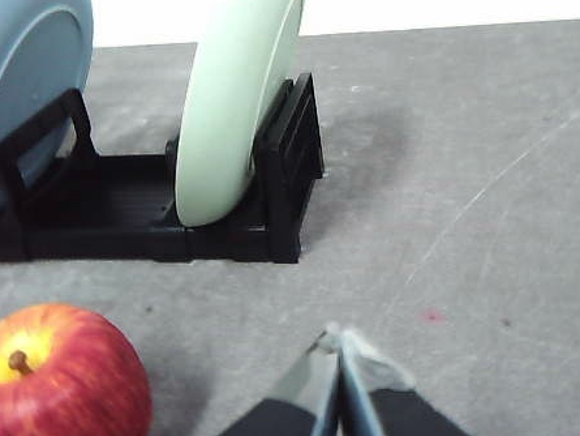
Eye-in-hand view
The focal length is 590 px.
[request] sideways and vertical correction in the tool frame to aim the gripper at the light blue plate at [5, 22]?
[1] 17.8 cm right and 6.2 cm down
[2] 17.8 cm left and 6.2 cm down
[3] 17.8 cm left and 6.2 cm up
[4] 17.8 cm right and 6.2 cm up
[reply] 3
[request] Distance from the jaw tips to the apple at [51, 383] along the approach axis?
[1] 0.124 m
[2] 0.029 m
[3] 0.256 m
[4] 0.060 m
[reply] 4
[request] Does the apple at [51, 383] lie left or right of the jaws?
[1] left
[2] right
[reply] 1
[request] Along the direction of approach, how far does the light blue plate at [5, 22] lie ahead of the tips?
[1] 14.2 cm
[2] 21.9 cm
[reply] 2
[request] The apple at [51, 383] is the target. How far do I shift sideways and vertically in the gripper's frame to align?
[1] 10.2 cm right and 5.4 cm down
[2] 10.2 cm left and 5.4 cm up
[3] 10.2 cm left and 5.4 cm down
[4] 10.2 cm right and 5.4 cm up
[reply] 3
